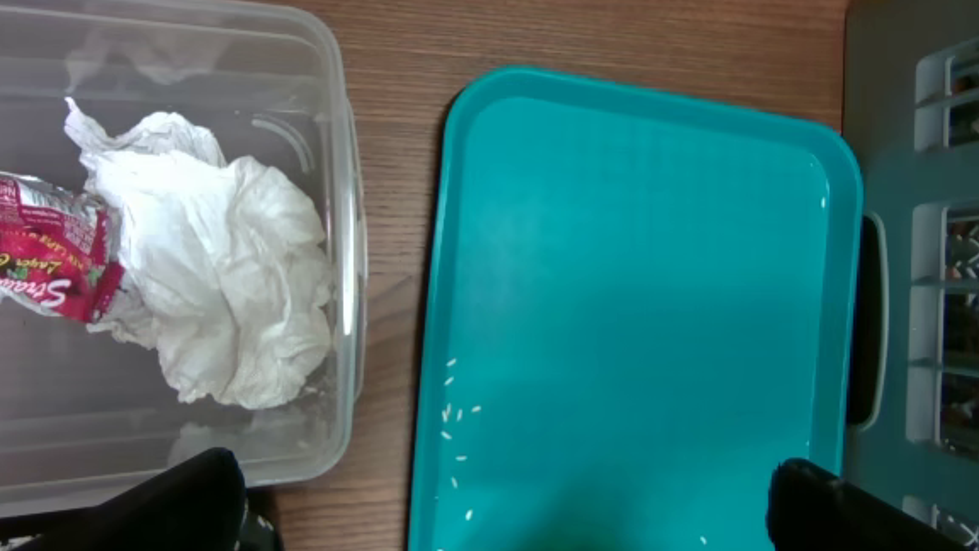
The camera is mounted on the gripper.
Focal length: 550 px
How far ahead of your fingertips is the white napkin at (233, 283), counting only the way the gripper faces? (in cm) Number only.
17.6
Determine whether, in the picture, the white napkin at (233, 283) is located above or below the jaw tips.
above
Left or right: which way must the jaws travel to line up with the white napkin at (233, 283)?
left
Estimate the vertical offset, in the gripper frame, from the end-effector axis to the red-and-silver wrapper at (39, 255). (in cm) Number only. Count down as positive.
2.7
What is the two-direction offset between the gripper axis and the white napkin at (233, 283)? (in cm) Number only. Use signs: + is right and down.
[-13.7, 4.8]
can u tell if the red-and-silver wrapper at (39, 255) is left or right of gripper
left
